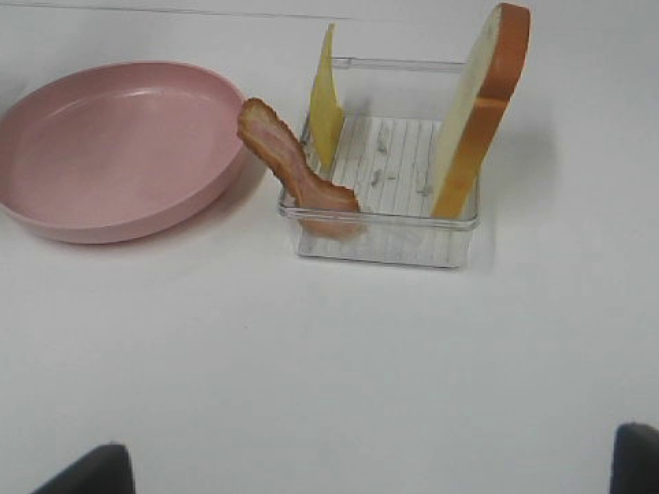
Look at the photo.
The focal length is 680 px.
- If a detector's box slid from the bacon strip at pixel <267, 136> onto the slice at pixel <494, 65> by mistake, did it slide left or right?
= right
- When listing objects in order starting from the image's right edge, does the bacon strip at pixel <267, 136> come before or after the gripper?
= after
